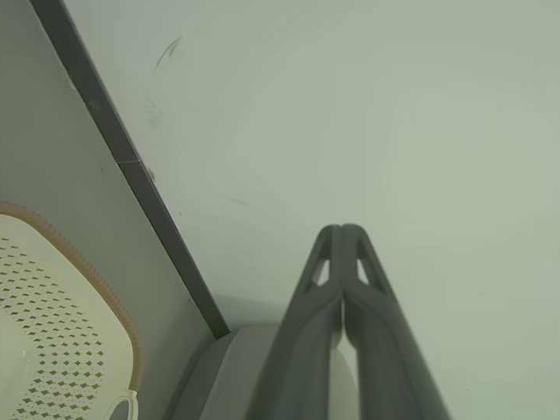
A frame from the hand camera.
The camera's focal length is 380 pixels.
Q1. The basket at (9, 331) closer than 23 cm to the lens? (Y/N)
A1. N.

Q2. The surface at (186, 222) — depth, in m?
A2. Around 0.754 m.

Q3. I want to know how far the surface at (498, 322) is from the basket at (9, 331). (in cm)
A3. Around 77.3 cm.

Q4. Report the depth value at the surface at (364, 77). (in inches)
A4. Around 19.0 in.

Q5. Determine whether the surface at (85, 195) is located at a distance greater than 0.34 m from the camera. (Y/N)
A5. Y.

